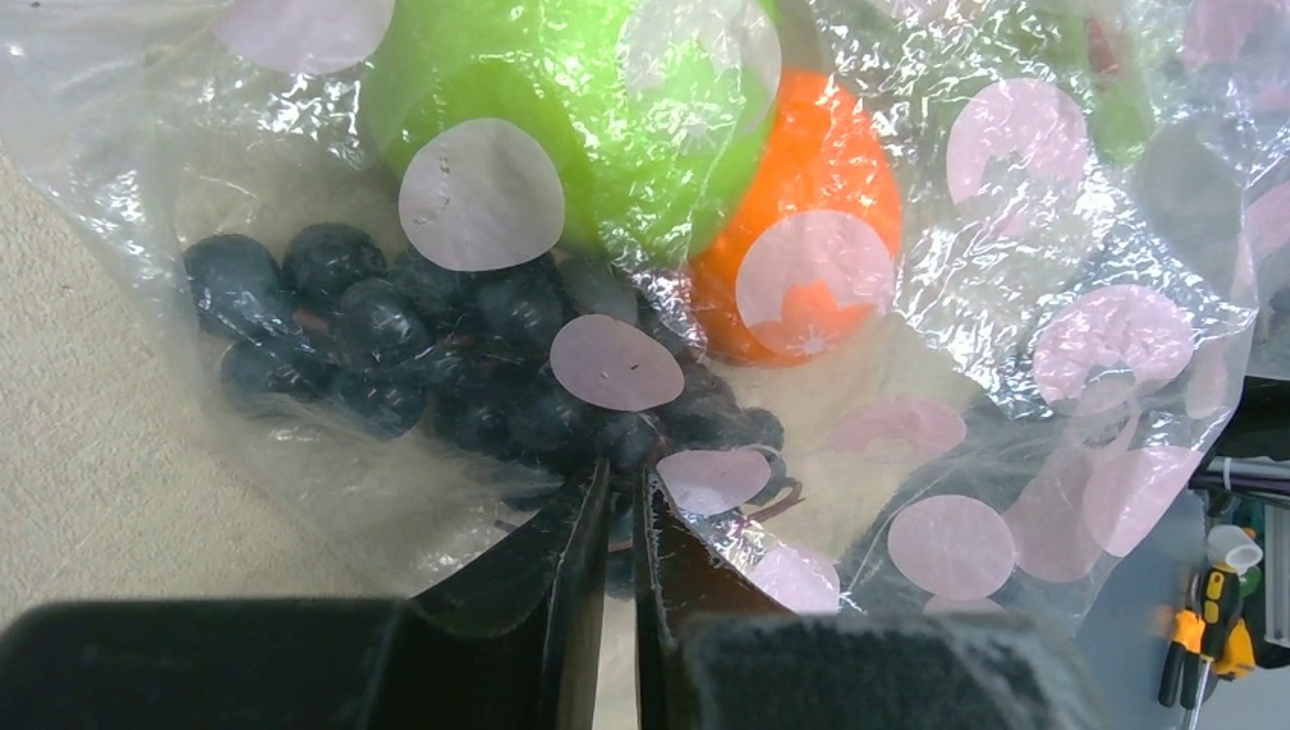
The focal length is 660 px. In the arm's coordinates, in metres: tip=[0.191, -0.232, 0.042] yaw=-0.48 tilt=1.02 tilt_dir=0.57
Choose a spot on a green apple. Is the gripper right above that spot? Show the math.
Green apple: at (633, 82)
Where the gripper would land: (542, 458)
Error right in the image ~ -0.033 m (as if seen from straight overhead; perspective puts the point's pixel right of the landing spot)
Error up in the image ~ 0.064 m
Image right, in the arm's axes = (cos(yaw), sin(yaw)) = (cos(-0.48), sin(-0.48)) = (0.887, -0.462)
Image up, in the arm's axes = (-sin(yaw), cos(yaw)) = (0.462, 0.887)
Move = error right * image right + error up * image up = -0.033 * (0.887, -0.462) + 0.064 * (0.462, 0.887) = (0.000, 0.072) m
Target = tip + move = (0.191, -0.232) + (0.000, 0.072) = (0.191, -0.160) m
Distance to move = sqrt(0.000**2 + 0.072**2) = 0.072 m
Lined up (within 0.02 m)? 0.072 >= 0.02, so no
